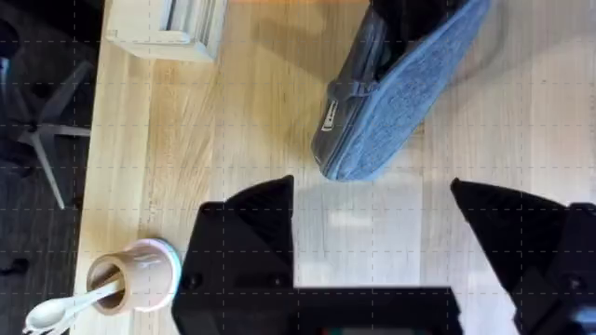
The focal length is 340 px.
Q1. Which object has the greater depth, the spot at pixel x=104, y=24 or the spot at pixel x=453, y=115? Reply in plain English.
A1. The spot at pixel x=104, y=24, by depth.

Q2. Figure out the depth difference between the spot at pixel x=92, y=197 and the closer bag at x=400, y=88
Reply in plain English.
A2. I'd say 17.8 cm.

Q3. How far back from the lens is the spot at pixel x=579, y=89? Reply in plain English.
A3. 30.5 cm.

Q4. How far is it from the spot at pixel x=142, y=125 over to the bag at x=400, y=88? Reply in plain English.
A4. My estimate is 32.4 cm.

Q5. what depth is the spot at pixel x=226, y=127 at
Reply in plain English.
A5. 39.8 cm, roughly.

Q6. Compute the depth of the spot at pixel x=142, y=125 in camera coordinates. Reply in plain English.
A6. 43.2 cm or so.

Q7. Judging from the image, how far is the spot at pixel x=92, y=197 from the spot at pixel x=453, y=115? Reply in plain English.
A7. approx 44.2 cm

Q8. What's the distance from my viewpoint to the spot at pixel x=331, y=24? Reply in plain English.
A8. It's 37.5 cm away.

